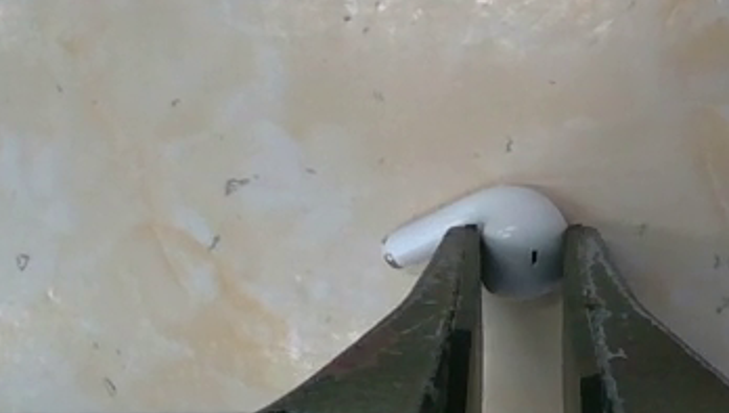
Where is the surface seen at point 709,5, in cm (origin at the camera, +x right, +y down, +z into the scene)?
(5.5, -3.2, 13.5)

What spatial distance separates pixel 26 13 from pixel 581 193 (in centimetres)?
10.7

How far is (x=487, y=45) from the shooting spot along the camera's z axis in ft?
0.490

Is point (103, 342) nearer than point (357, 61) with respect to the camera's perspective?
No

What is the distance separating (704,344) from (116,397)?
0.109m

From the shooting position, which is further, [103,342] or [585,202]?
[103,342]

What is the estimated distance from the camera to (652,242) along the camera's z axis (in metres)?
0.145

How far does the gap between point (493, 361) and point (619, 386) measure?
0.245 feet

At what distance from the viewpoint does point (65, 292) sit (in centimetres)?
18.5

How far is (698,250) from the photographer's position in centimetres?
14.2

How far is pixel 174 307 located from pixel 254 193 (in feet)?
0.088

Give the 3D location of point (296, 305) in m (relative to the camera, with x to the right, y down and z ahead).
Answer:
(-0.011, 0.017, 0.169)

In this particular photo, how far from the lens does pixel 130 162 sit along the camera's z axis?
0.176 meters

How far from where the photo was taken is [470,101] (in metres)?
0.152

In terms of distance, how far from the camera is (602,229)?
147mm

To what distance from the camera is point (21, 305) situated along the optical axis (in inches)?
7.43

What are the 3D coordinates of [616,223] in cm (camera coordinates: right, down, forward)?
(4.2, 0.3, 14.6)

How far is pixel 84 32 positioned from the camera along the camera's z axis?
0.175 m

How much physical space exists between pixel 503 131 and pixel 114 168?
0.073 m

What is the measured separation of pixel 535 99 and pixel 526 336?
1.59 inches
